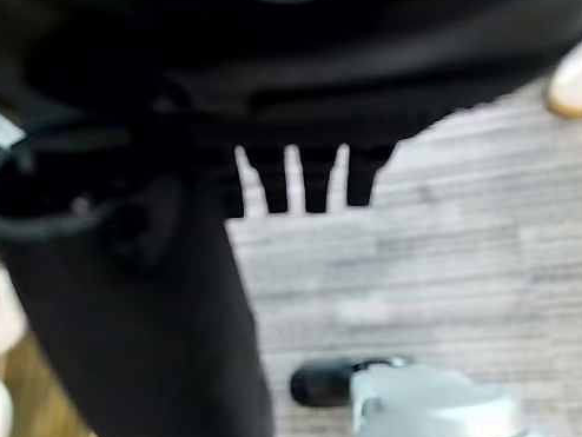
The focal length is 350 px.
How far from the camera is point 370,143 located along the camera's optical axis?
0.07m

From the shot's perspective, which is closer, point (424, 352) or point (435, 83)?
point (435, 83)

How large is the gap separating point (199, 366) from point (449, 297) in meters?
0.51

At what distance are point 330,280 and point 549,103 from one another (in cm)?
44.6

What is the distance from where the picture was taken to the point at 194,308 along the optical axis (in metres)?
0.07

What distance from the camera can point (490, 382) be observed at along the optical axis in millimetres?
464

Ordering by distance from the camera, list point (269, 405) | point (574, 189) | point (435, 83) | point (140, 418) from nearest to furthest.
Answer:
point (435, 83)
point (140, 418)
point (269, 405)
point (574, 189)

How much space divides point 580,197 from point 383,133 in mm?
584

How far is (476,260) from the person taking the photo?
50.8 centimetres

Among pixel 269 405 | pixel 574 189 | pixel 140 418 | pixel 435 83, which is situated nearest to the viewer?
pixel 435 83

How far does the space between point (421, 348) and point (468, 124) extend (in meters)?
0.36

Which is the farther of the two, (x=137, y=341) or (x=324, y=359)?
(x=324, y=359)

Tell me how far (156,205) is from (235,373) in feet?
0.14

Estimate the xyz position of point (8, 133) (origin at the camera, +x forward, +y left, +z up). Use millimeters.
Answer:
(791, 601, 182)

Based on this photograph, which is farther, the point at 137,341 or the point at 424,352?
the point at 424,352

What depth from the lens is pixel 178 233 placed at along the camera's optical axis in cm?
6.5

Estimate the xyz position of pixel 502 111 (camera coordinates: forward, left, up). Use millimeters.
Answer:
(553, -343, 174)

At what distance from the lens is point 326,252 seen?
1.889 feet

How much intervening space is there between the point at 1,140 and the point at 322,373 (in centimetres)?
82.0

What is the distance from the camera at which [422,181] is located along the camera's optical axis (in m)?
0.56

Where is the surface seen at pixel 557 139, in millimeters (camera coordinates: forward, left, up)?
(516, -407, 121)

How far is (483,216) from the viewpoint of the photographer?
0.52m

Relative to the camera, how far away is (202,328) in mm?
71
